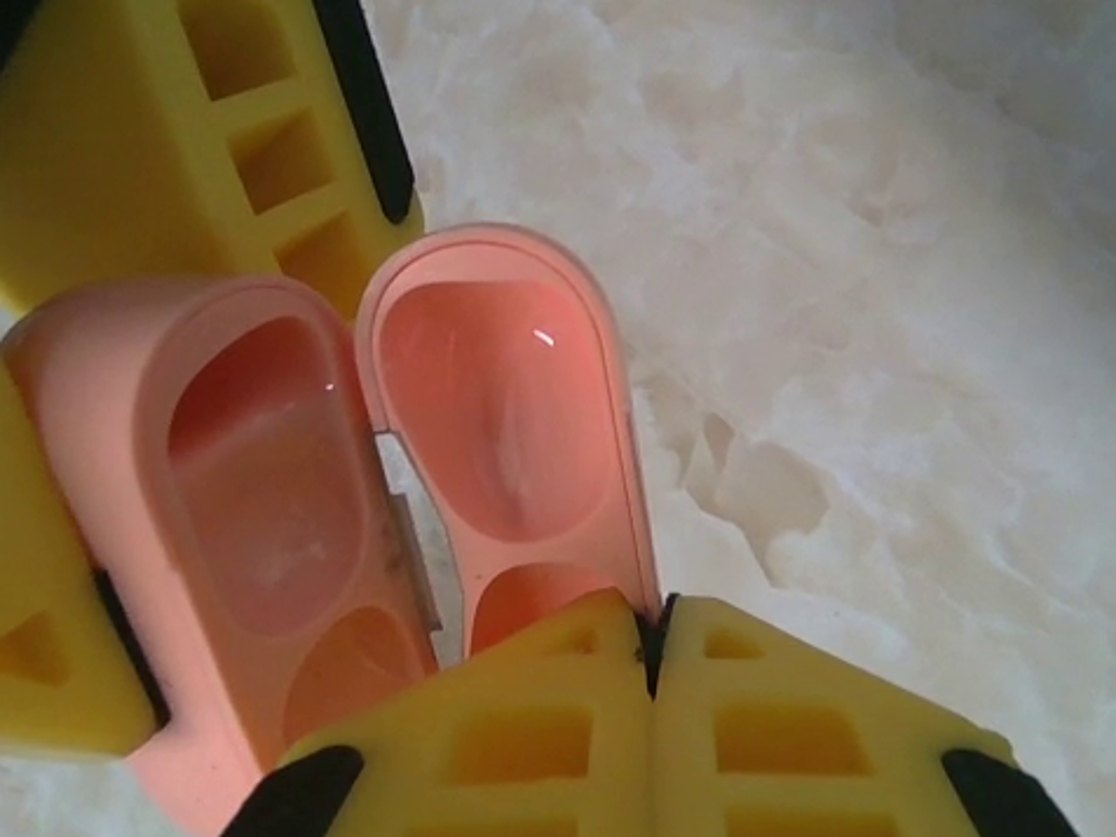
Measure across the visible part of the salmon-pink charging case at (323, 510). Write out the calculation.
Real span ≈ 4.3 cm
Edges: (109, 576), (629, 416)
Span in pixels = sqrt((629 - 109)^2 + (576 - 416)^2) = 544 px
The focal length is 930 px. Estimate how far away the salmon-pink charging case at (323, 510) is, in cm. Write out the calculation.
Depth = focal length * real span / span in pixels = 930 * 4.3 / 544 = 7.4 cm
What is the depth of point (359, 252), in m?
0.094
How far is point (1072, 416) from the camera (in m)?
0.211
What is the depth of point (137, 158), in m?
0.078
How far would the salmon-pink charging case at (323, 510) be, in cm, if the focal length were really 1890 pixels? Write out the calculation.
Depth = focal length * real span / span in pixels = 1890 * 4.3 / 544 = 14.9 cm
